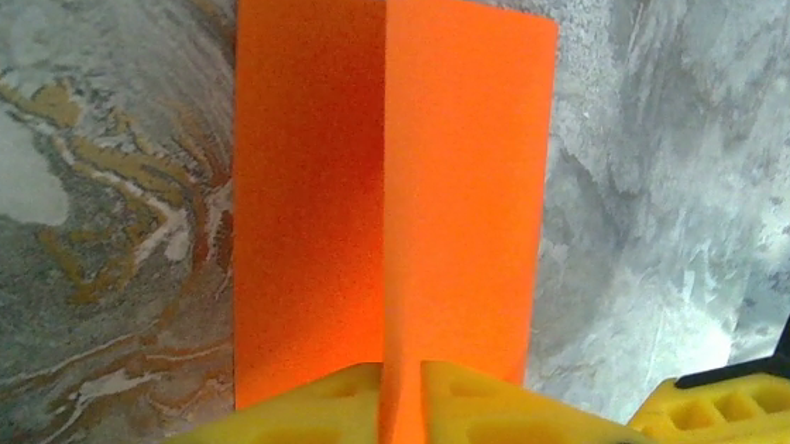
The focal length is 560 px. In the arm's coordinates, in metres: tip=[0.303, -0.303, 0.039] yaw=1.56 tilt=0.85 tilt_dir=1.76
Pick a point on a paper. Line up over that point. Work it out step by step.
Paper: pixel (308, 196)
Spot straight below the gripper: (319, 344)
Gap right in the image: about -0.001 m
Gap up in the image: about 0.030 m
Image right, in the arm's axes = (cos(yaw), sin(yaw)) = (cos(1.56), sin(1.56)) = (0.011, 1.000)
Image up, in the arm's axes = (-sin(yaw), cos(yaw)) = (-1.000, 0.011)
Move = gap right * image right + gap up * image up = -0.001 * (0.011, 1.000) + 0.030 * (-1.000, 0.011) = (-0.030, -0.001) m
Target = tip + move = (0.303, -0.303) + (-0.030, -0.001) = (0.273, -0.304) m
Distance to move = sqrt((-0.030)^2 + (-0.001)^2) = 0.030 m
Lined up before the move (within 0.02 m)? 0.030 >= 0.02, so no
